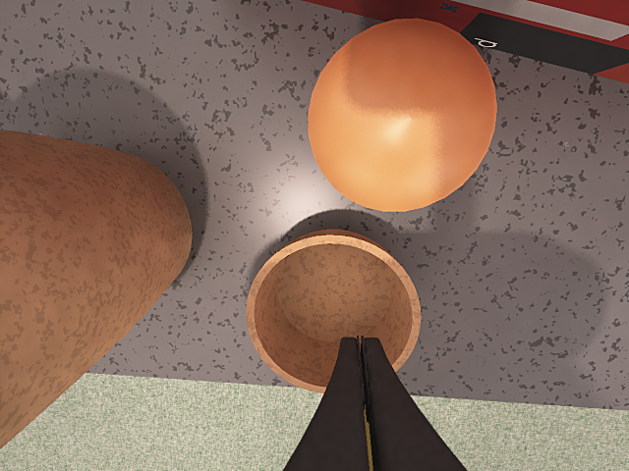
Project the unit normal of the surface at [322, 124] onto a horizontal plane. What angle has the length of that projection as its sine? 54°.
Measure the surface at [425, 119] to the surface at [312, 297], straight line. 11.3 cm.
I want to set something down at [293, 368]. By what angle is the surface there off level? 86°.
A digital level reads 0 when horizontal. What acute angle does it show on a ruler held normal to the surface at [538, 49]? 0°.
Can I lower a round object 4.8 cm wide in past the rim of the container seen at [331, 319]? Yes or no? Yes.
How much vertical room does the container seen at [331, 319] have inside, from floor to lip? 3.2 cm.
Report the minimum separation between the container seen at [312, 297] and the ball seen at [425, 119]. 1.4 cm.
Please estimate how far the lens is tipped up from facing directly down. 14°.
